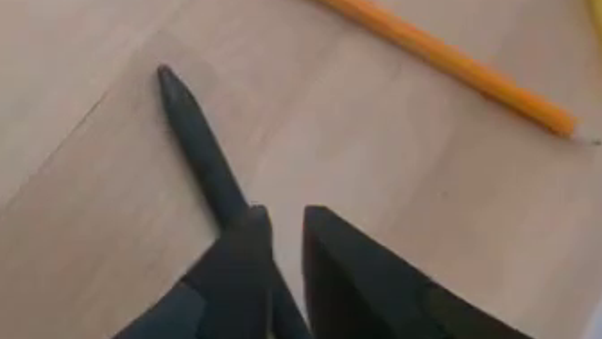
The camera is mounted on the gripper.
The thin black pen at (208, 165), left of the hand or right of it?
Left.
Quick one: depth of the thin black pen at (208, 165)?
0.161 metres.
